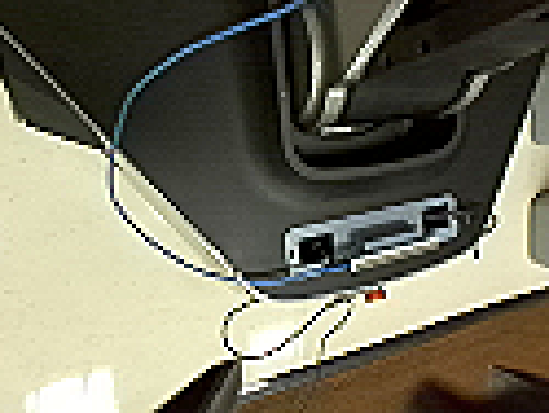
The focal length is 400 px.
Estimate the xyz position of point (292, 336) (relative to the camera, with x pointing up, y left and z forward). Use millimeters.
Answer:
(-269, -38, 825)

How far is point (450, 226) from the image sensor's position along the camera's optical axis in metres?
0.468

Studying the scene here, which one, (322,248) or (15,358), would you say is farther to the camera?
(15,358)

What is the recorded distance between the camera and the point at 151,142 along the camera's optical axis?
1.185 ft

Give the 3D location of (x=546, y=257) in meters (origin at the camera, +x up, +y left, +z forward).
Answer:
(-0.129, -0.694, 0.974)

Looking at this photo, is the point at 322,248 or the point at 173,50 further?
the point at 322,248

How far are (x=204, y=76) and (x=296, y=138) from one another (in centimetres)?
12.2

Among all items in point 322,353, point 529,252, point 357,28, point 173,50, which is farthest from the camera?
point 529,252

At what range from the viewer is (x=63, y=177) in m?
0.658

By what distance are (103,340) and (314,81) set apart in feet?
2.061

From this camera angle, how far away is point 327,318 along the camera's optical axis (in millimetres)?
853

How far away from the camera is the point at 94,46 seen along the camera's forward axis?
34.3 centimetres

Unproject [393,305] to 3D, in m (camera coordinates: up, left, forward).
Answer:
(-0.227, -0.273, 0.900)

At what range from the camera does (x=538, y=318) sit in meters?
1.101

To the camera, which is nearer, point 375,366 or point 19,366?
point 19,366

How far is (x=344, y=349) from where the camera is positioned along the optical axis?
0.883m

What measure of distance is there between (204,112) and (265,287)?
0.181 m

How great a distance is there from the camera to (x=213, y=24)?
362 mm

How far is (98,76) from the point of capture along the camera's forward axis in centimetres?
34.5

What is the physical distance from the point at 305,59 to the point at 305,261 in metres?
0.200

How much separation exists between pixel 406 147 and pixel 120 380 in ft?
2.148

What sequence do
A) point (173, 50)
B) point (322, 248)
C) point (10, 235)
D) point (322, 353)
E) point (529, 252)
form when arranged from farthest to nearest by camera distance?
point (529, 252), point (322, 353), point (10, 235), point (322, 248), point (173, 50)

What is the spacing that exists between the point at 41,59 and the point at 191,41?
12.0 centimetres
